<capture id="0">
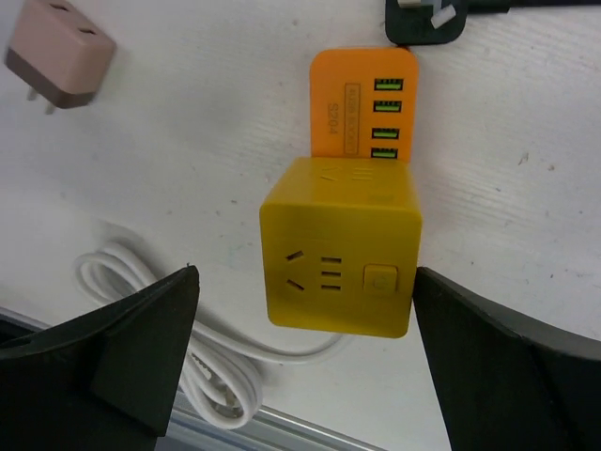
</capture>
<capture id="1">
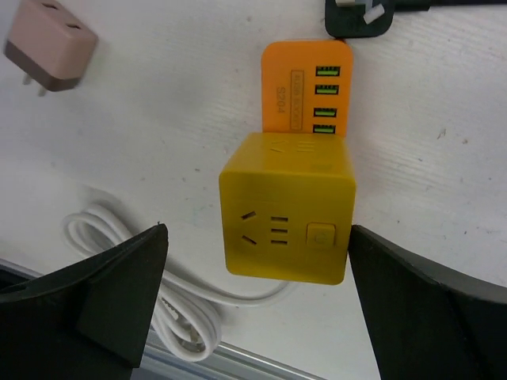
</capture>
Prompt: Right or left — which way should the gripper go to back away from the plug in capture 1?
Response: right

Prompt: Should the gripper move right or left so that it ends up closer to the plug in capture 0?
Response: left

